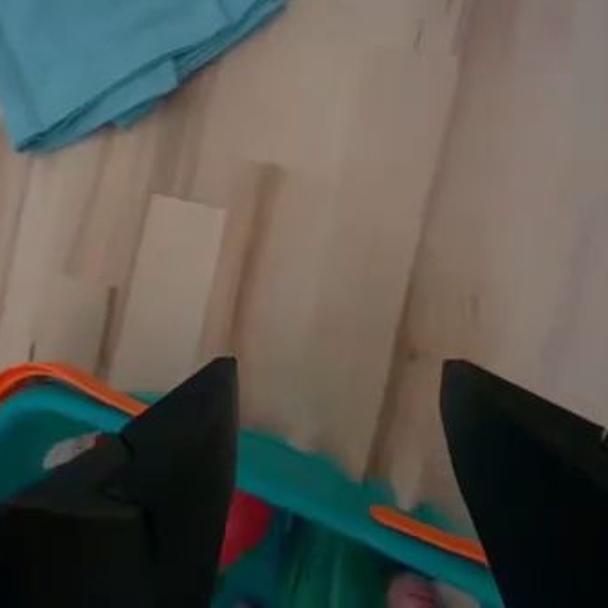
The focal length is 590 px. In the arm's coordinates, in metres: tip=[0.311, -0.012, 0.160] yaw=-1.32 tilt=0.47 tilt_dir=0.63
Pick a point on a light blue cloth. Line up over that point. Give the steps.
Light blue cloth: at (100, 29)
Where the gripper would land: (377, 360)
Offset right in the image: about -0.134 m
Offset up in the image: about 0.165 m
Image right, in the arm's axes = (cos(yaw), sin(yaw)) = (cos(-1.32), sin(-1.32)) = (0.248, -0.969)
Image up, in the arm's axes = (-sin(yaw), cos(yaw)) = (0.969, 0.248)
Move = offset right * image right + offset up * image up = -0.134 * (0.248, -0.969) + 0.165 * (0.969, 0.248) = (0.127, 0.171) m
Goal = tip + move = (0.311, -0.012) + (0.127, 0.171) = (0.438, 0.159) m
Distance to move = sqrt(0.127^2 + 0.171^2) = 0.213 m
Lined up already (within 0.02 m)? 0.213 >= 0.02, so no
